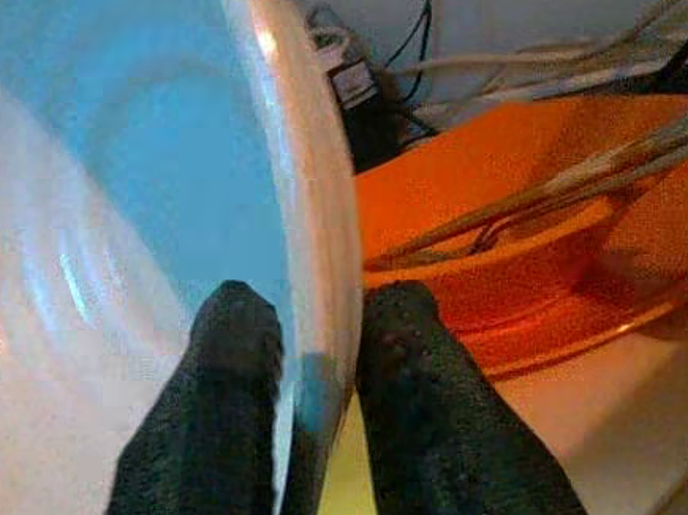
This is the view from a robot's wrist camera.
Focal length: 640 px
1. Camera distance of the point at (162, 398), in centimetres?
7.0 cm
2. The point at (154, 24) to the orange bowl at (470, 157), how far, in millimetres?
260 mm
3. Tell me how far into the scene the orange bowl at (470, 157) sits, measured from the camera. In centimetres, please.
36.3 cm
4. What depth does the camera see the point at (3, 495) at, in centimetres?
15.5 cm
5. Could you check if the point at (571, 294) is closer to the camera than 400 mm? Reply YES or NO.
YES
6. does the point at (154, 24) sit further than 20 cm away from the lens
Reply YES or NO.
NO
